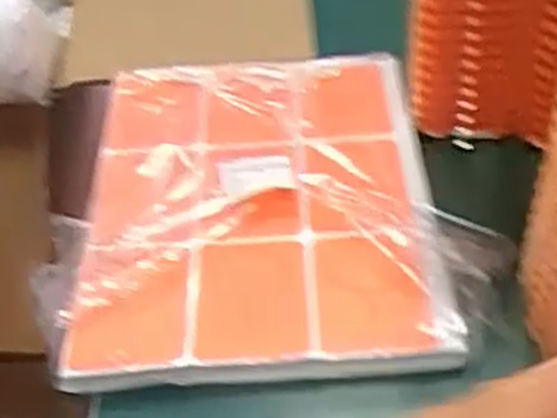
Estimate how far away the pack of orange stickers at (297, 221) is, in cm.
66.5
